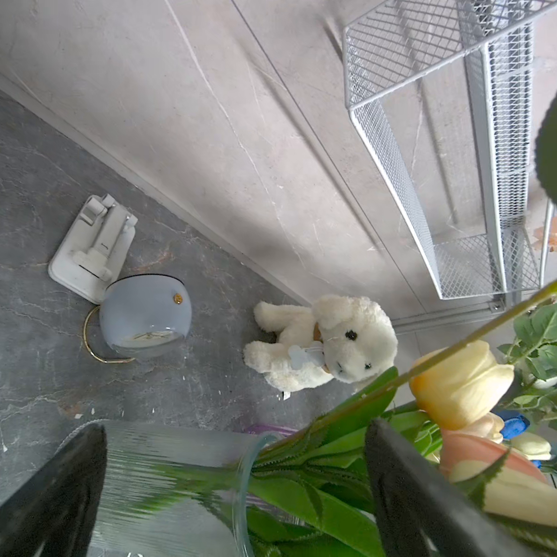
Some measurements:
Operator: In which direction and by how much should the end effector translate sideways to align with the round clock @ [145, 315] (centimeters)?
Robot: 8.1 centimeters to the left
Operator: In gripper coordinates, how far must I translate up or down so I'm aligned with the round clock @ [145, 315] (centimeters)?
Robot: 7.5 centimeters down
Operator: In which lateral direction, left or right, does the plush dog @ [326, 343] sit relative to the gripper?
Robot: right
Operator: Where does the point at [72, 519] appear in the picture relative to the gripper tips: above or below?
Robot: below
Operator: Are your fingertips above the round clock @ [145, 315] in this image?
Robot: no
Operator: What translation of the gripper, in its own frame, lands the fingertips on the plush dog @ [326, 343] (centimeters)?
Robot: 13.5 centimeters to the right / 21.7 centimeters down / 30.3 centimeters forward
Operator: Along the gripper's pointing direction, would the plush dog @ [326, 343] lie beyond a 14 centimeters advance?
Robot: yes
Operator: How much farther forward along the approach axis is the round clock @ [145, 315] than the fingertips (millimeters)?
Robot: 169 millimeters
